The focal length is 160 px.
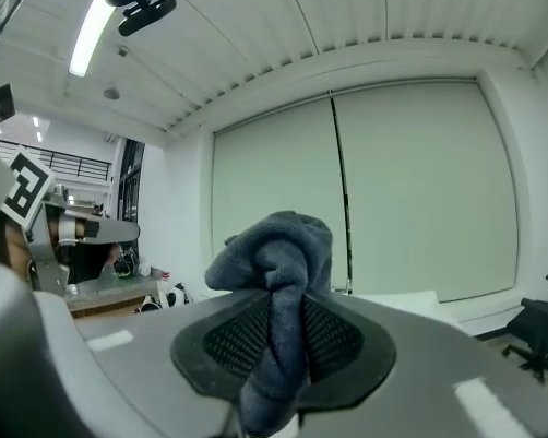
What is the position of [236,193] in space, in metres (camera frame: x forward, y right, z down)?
(1.941, -0.455, -0.299)

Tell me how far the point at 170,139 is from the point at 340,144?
2702 millimetres

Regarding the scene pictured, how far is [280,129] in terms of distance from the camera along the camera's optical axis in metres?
1.666

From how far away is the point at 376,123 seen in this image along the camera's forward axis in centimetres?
118.6

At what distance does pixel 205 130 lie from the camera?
2081 mm

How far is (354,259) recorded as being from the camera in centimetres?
130.3

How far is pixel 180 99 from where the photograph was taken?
1.700 meters

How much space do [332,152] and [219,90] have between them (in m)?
1.576

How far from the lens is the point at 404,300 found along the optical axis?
1.912 feet

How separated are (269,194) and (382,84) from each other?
1643 millimetres

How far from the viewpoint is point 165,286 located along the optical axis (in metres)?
1.870

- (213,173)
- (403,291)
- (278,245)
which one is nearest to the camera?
(278,245)

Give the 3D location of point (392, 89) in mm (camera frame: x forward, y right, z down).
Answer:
(1075, 1131, -1258)

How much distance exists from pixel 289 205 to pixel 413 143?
1.280m

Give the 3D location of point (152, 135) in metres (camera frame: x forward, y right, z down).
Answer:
(2.214, -2.044, -1.329)

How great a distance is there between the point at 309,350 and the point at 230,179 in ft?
6.781

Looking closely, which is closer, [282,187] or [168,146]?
[282,187]

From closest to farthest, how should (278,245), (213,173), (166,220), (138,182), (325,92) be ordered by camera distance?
(278,245), (325,92), (213,173), (166,220), (138,182)

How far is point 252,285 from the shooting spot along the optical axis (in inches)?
4.03

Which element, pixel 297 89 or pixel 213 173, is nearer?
pixel 297 89

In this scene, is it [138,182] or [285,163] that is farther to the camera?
[138,182]

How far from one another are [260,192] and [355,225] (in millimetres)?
1027

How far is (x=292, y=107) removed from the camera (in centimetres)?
159.5
